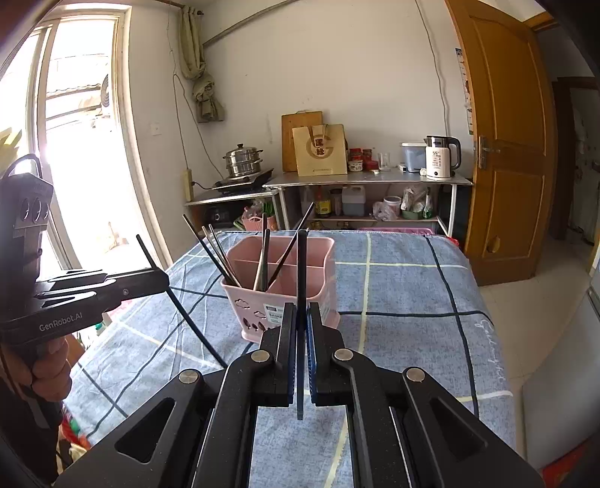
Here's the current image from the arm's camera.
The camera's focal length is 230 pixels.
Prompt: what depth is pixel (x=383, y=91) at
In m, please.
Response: 1.21 m

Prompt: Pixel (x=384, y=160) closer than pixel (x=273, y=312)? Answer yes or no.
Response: no

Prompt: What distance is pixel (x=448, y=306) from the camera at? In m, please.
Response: 0.33 m

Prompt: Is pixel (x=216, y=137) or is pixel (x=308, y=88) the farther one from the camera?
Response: pixel (x=216, y=137)

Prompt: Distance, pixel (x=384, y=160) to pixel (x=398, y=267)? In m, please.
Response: 1.15 m

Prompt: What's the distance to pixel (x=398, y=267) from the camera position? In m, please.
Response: 0.46 m

